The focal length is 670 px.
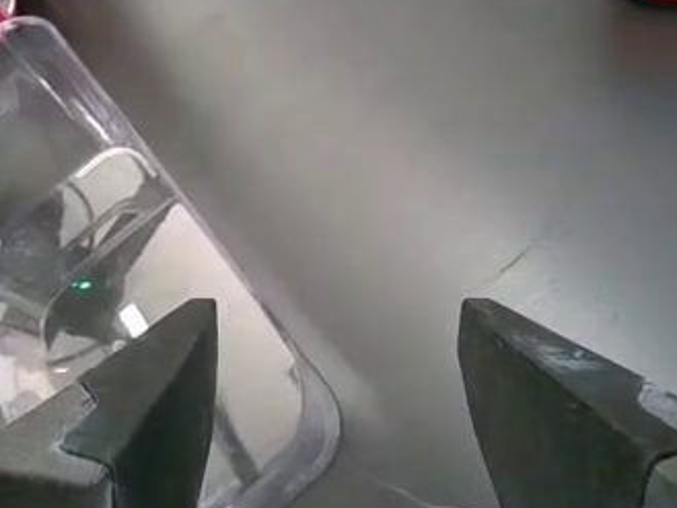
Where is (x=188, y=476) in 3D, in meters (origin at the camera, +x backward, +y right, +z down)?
(-0.085, -0.019, 0.028)

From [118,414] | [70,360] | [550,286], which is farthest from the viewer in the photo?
[70,360]

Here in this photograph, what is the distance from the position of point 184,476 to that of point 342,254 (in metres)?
0.26

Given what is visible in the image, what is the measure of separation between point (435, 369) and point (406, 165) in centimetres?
10.6

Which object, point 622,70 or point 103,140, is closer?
point 622,70

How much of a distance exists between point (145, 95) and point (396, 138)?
0.16m

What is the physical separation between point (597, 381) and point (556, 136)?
0.920 ft

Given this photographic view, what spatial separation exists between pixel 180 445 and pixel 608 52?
335 mm

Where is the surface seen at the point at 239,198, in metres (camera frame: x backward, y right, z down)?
(-0.367, -0.055, -0.031)

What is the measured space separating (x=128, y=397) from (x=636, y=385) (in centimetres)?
5.6

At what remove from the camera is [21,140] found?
1.166 feet

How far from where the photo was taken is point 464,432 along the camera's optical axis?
30.1 centimetres

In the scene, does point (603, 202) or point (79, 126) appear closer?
point (603, 202)

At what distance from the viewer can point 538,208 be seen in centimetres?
32.9

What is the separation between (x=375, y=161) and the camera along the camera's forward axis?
35.6cm

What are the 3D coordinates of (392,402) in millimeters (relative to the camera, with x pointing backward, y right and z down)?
(-313, 23, 67)

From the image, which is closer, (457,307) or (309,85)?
(457,307)

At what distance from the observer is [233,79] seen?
1.300 feet

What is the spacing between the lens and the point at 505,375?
9.2 centimetres

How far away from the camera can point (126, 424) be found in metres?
0.06

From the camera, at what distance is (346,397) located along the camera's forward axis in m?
0.32

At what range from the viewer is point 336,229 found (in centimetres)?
34.8

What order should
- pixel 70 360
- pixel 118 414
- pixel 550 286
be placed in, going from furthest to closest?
1. pixel 70 360
2. pixel 550 286
3. pixel 118 414
